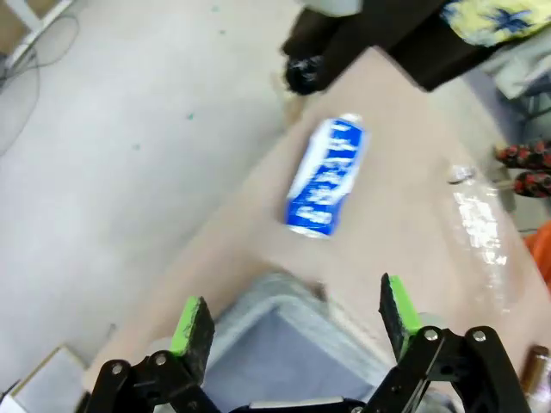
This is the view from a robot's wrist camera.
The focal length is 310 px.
true width of the blue-and-white can (mm): 60
the blue-and-white can length (mm): 141
the blue-and-white can distance to camera (mm): 322
